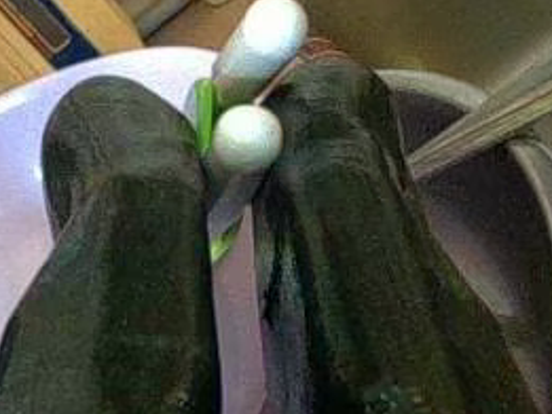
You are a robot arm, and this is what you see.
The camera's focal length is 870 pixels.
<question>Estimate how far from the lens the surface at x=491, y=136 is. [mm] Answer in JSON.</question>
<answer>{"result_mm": 161}</answer>
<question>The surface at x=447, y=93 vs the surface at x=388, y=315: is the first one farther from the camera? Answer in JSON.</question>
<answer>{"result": true}</answer>
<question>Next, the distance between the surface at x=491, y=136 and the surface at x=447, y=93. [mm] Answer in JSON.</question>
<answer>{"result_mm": 23}</answer>
